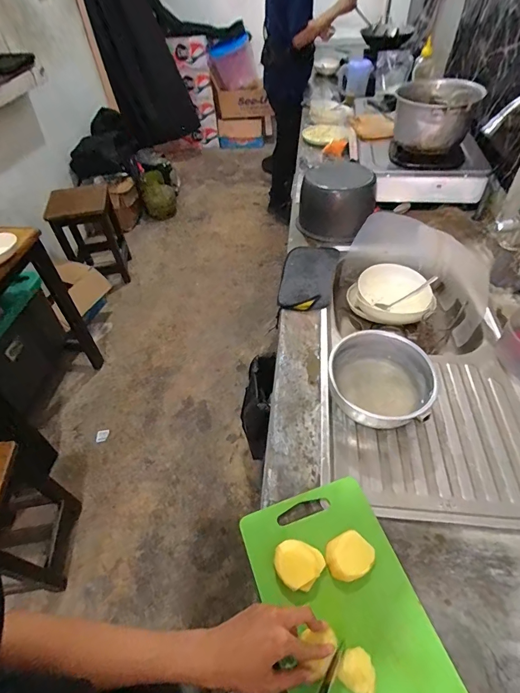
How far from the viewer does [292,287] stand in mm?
922

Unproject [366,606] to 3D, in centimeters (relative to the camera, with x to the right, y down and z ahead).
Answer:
(14.3, 35.0, 50.0)

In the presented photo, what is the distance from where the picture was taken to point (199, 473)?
4.733 ft

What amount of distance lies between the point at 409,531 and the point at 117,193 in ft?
7.548

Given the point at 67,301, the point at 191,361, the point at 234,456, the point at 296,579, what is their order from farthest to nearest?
1. the point at 191,361
2. the point at 67,301
3. the point at 234,456
4. the point at 296,579

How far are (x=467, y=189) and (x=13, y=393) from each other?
166.1cm

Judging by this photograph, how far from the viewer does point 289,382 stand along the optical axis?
76.4 centimetres

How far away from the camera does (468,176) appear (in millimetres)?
1061

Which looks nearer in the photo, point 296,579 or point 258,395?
point 296,579

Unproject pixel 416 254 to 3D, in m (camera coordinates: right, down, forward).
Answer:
(0.421, -0.247, 0.998)

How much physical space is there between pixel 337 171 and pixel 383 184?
0.148m

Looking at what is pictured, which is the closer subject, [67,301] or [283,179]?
[67,301]

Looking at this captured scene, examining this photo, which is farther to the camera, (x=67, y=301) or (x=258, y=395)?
(x=67, y=301)

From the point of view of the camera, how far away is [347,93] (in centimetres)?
167.8

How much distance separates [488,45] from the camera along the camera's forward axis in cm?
117.8

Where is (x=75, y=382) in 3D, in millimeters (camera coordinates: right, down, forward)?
(-849, 164, 1709)

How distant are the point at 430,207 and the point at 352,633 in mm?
1095

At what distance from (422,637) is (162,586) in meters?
0.977

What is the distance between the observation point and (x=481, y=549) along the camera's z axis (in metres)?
0.542

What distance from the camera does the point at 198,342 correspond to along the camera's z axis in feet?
6.298

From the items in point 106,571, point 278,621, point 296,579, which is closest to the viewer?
point 278,621

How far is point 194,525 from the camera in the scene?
4.338 ft

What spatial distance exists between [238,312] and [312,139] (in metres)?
0.895
